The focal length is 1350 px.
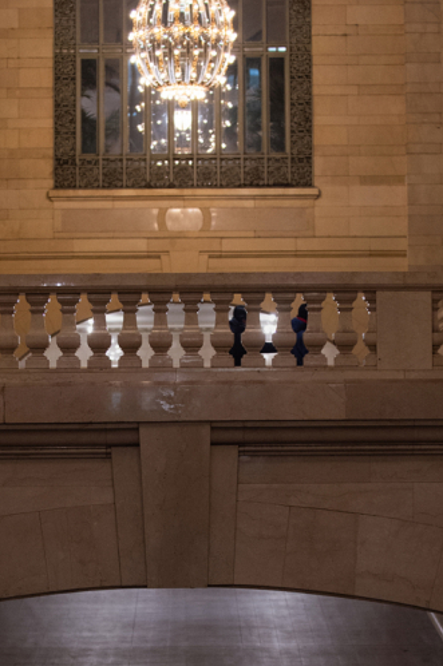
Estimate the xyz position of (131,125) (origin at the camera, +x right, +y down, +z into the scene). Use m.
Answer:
(-1.50, -3.44, 22.94)

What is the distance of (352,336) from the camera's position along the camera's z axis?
7.59 meters

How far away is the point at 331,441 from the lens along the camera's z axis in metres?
7.48

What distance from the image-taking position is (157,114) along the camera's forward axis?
22957mm

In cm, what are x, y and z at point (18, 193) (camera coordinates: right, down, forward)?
(-335, -229, 2250)

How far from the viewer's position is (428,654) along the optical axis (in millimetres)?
15664

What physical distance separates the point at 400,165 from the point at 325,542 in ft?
51.9

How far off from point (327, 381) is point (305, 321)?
400mm

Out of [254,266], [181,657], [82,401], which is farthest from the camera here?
[254,266]

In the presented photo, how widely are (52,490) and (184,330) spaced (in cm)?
115

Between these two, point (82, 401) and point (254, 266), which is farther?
point (254, 266)

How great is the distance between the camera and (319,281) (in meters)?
7.69

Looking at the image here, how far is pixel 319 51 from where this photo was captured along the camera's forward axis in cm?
2299

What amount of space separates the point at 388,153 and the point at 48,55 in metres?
5.86

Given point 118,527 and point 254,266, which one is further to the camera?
point 254,266

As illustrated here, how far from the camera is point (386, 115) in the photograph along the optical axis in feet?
74.7

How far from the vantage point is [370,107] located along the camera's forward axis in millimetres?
22785

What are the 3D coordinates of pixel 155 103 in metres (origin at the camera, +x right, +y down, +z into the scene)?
(-1.10, -3.79, 22.98)

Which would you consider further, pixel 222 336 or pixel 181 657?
pixel 181 657

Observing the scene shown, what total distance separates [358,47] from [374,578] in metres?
16.8

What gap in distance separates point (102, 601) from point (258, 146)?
8.62 meters

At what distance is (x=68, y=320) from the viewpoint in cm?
760

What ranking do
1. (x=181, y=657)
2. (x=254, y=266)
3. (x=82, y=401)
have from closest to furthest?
1. (x=82, y=401)
2. (x=181, y=657)
3. (x=254, y=266)
